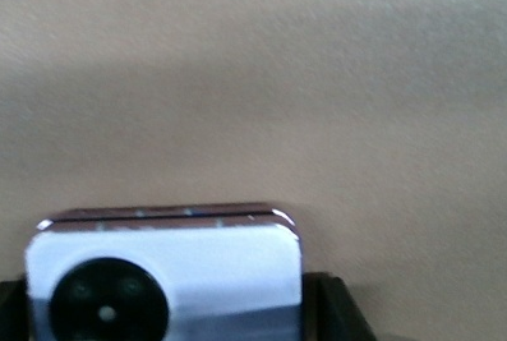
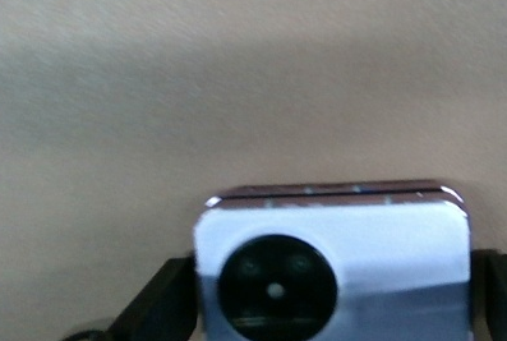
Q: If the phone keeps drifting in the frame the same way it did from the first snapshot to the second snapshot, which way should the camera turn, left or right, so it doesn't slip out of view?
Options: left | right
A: right
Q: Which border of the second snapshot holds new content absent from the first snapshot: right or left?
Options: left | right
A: left
